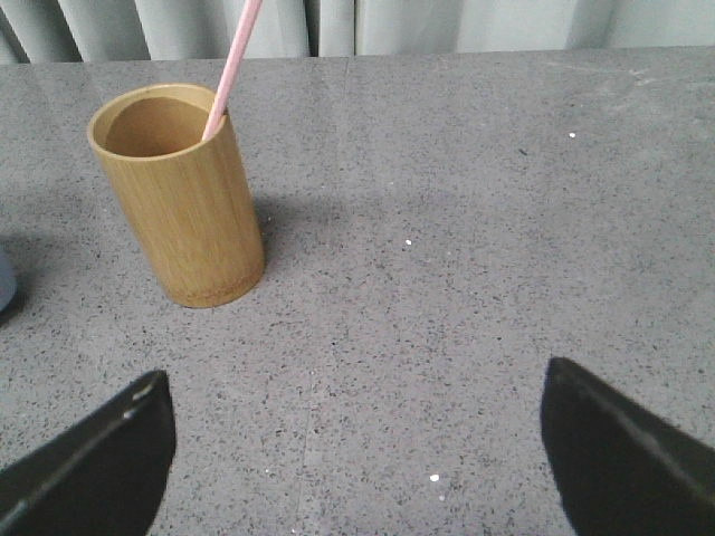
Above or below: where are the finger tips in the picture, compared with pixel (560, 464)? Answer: above
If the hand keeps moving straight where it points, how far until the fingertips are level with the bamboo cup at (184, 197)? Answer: 20 cm
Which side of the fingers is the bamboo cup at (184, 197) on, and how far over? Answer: 10 cm to the left
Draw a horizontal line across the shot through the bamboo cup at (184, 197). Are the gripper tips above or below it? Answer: below
